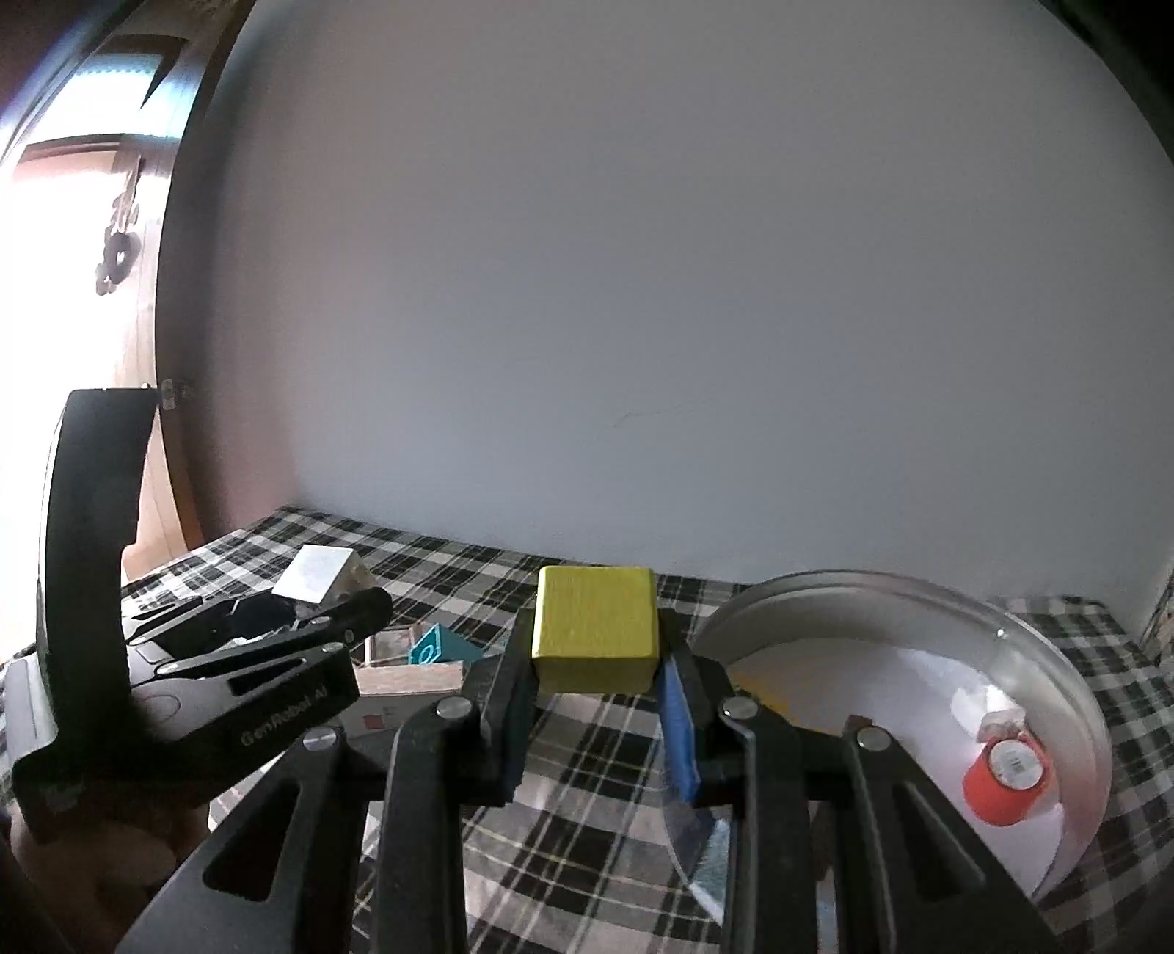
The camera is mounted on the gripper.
Question: When the yellow cube at pixel (595, 632) is spotted after the white cube at pixel (316, 577) during a straight side-to-side glance across the photo, toward which side, left or right, is the glance moving?
Answer: Right

Question: Suppose a leash fixed at the camera lets a toy go as far as the teal brick at pixel (434, 650) at most. Could the toy get to the white cube at pixel (316, 577)?
Answer: Yes

Question: If a reach ended at the yellow cube at pixel (595, 632) instead of the wooden block at pixel (412, 679), which way must the arm go to fix it, left or right?
Answer: Left

Question: Which side of the photo is the white cube at pixel (316, 577) on, right or left?
Answer: Left

Question: A rope from the camera is just long enough to reach the yellow cube at pixel (595, 632). Would it reach the teal brick at pixel (434, 650) too?
Answer: No

Question: Which side of the image, right or left, is farther from the round tin at pixel (844, 588)?
Answer: Left

